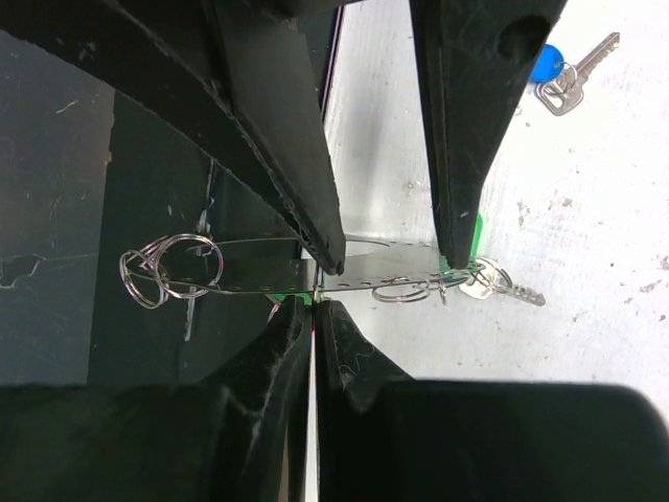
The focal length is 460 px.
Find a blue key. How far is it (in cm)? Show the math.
Pixel: (551, 68)
Edge pixels: (541, 82), (557, 49)
Size in pixels = √((557 − 541)² + (82 − 49)²) = 37 px
Real size ≈ 2.0 cm
Depth = focal length × real size / size in pixels = 460 × 2.0 / 37 = 24.9 cm
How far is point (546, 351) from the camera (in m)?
0.282
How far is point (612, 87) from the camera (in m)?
0.257
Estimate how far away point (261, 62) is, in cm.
9.5
